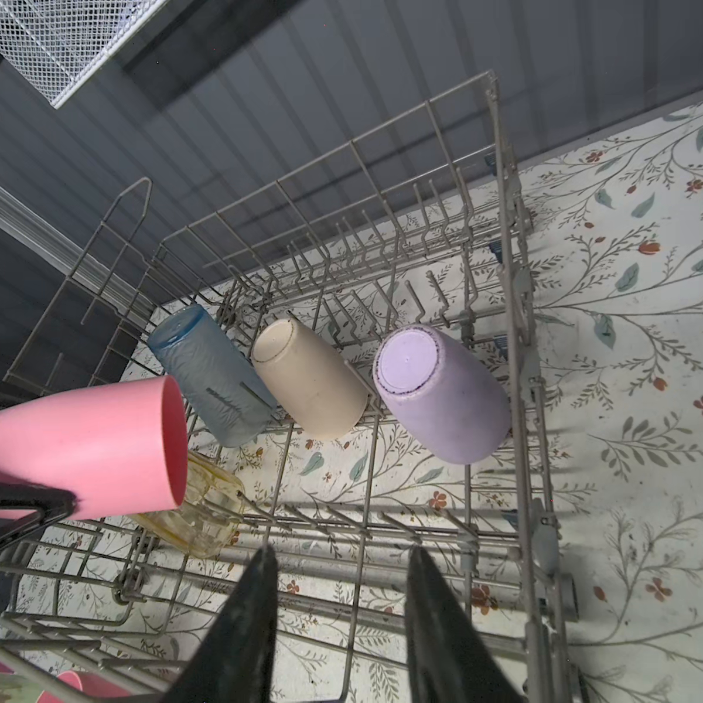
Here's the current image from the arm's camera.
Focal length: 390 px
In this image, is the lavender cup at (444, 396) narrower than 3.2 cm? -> no
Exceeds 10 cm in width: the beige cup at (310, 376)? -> no
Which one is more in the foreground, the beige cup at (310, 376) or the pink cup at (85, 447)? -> pink cup
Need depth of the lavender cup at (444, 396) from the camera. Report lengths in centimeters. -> 24.6
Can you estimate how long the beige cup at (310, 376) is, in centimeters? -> 12.0
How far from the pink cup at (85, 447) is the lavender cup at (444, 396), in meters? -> 0.209
